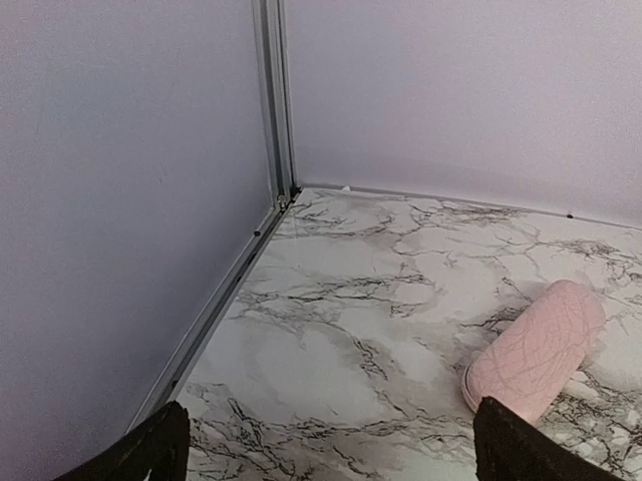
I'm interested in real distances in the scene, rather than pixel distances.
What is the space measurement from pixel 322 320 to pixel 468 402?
5.25 inches

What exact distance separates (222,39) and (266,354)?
0.322 m

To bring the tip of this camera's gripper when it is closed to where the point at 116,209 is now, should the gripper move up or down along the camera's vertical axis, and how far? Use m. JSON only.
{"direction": "up", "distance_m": 0.081}

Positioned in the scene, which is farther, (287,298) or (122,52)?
(287,298)

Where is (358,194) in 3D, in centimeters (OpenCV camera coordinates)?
(4.2, -7.0, 44.8)

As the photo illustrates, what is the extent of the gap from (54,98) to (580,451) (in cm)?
40.8

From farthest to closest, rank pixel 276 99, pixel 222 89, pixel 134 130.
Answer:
pixel 276 99, pixel 222 89, pixel 134 130

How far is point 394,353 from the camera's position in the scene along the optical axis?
9.65 inches

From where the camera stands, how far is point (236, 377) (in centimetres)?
23.2

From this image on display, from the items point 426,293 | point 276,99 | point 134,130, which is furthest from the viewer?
point 276,99

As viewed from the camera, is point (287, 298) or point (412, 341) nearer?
point (412, 341)

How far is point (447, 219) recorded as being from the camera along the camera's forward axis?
15.33 inches

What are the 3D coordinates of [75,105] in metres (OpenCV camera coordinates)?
(-0.161, -0.091, 0.163)

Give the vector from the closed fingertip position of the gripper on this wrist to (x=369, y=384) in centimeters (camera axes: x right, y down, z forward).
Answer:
(2.9, 4.3, 13.2)

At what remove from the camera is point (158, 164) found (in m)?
0.258

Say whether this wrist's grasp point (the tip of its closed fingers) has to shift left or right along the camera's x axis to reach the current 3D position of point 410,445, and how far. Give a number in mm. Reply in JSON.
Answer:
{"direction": "right", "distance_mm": 52}

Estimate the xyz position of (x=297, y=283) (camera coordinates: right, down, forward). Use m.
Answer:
(-0.028, 0.033, 0.314)

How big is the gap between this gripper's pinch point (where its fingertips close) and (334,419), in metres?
0.126

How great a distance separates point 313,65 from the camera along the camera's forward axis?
406mm

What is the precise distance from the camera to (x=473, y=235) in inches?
14.25

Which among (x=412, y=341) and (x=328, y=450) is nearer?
(x=328, y=450)

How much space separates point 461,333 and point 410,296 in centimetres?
5.8

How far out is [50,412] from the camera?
0.510 ft

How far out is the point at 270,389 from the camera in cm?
22.4

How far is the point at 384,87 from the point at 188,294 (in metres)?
0.342

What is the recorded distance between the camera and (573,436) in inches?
6.58

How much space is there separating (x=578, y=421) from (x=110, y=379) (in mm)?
354
